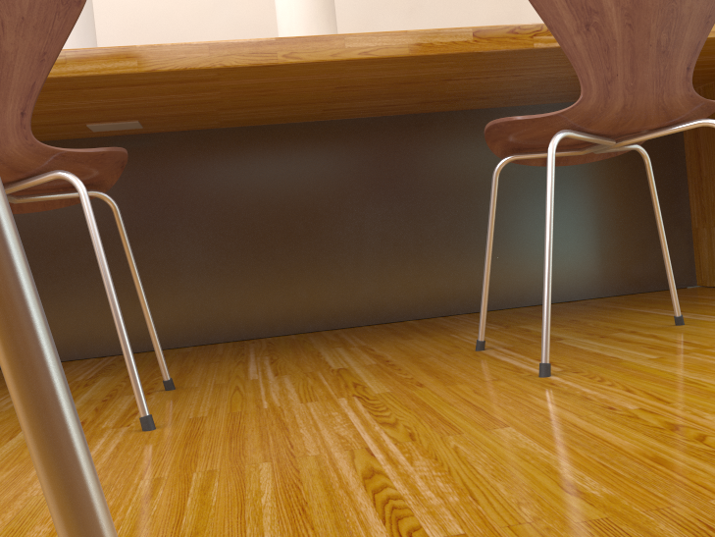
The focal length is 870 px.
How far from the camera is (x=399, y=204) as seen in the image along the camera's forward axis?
92.7 inches

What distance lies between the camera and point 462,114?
237cm

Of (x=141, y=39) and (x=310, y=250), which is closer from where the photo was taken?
(x=310, y=250)

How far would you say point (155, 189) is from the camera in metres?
2.27

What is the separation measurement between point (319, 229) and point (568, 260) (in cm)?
71

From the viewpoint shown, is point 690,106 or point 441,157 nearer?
point 690,106

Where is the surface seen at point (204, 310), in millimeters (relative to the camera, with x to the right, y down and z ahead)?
(-397, 110, 2293)

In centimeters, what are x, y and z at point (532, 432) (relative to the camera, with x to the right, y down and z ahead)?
(19, 18, 92)

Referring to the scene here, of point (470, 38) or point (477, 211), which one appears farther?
point (477, 211)

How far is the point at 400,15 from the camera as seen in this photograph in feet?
26.2

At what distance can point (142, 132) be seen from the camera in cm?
224

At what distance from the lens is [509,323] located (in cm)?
203

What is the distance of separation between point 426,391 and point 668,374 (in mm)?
338

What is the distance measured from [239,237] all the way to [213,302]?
7.3 inches

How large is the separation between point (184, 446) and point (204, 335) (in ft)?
4.10

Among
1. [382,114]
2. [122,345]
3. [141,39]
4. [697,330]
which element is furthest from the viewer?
[141,39]

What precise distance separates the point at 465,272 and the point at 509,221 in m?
0.19

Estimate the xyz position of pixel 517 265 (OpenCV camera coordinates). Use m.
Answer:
(0.45, -0.01, 2.40)

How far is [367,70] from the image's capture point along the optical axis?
1710 millimetres

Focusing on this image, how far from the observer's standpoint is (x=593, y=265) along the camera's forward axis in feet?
7.97

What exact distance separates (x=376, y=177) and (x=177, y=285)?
59 cm

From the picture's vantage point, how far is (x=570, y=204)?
2416 millimetres

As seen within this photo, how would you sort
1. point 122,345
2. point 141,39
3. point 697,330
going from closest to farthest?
1. point 122,345
2. point 697,330
3. point 141,39
